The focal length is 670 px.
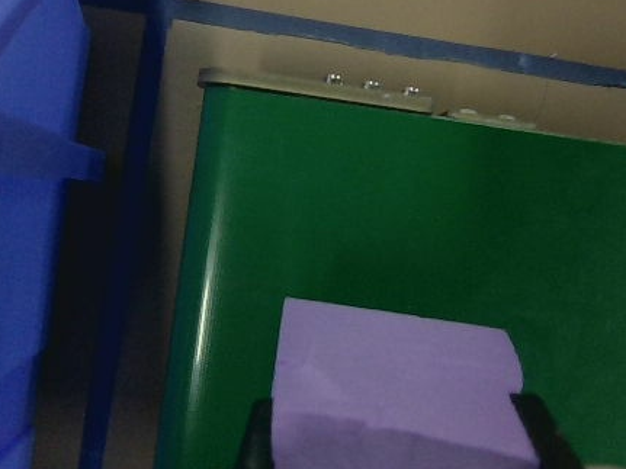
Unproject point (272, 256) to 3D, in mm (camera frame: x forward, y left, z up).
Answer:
(227, 14, -7)

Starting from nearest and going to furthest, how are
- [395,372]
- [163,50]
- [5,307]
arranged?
[395,372], [5,307], [163,50]

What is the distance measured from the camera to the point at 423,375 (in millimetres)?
168

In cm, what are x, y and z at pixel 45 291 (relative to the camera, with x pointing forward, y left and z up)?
(27.1, 10.5, -2.2)

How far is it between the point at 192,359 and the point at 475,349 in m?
0.097

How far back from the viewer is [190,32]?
0.292 metres

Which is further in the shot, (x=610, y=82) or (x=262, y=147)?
(x=610, y=82)

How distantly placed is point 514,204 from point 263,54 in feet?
0.431

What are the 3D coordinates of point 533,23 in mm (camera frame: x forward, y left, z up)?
(299, -101, 97)

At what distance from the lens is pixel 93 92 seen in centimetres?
29.2

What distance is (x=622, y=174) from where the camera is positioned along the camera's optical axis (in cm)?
23.2

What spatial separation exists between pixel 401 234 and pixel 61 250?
0.150 metres

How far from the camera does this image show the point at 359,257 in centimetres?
22.9

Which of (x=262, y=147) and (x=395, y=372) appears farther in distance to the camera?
(x=262, y=147)

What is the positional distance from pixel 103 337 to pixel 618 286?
207mm

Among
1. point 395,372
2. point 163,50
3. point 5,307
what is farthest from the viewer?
point 163,50

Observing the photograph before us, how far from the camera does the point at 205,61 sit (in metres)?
0.293

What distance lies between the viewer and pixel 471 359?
174 millimetres

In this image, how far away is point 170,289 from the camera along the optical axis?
0.967ft

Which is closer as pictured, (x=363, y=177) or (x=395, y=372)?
(x=395, y=372)

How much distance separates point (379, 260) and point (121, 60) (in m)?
0.149

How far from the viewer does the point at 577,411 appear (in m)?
0.234

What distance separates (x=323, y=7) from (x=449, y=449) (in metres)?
0.210
